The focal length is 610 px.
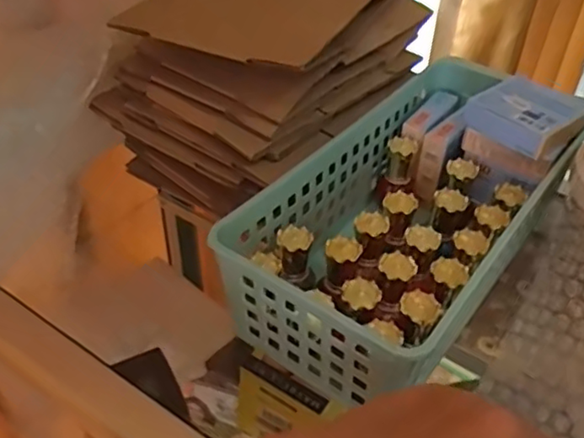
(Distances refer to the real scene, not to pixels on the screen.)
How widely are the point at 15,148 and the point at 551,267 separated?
0.385m

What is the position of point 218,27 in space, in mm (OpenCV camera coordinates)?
(-55, -145, 462)

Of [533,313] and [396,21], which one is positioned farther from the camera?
[396,21]

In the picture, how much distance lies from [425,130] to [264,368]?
24.8 centimetres

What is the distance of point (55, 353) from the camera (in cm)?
68.8

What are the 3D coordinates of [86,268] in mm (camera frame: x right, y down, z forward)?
(-268, 64, 799)

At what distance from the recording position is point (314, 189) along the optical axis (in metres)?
0.408

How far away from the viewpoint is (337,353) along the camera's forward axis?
32.5 centimetres

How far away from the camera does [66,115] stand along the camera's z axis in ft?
1.536

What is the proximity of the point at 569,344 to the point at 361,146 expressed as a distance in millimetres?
191

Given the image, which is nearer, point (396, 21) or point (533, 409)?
point (533, 409)

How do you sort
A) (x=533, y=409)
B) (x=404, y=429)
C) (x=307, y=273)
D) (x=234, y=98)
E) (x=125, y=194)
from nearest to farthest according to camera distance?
(x=404, y=429) → (x=533, y=409) → (x=307, y=273) → (x=234, y=98) → (x=125, y=194)

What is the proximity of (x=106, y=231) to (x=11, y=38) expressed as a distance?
29.3cm

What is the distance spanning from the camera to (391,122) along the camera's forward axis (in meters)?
0.466

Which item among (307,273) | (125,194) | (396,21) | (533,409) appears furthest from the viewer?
(125,194)

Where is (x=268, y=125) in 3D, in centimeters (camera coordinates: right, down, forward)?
(-1.6, -6.4, 41.7)

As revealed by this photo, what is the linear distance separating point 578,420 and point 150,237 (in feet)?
2.083

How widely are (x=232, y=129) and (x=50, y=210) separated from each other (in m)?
0.193

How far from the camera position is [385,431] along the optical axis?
241mm

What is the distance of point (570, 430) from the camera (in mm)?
319

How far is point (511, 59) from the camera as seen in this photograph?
3.416ft

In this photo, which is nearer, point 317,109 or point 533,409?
point 533,409

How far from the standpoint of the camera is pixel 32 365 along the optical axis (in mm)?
680
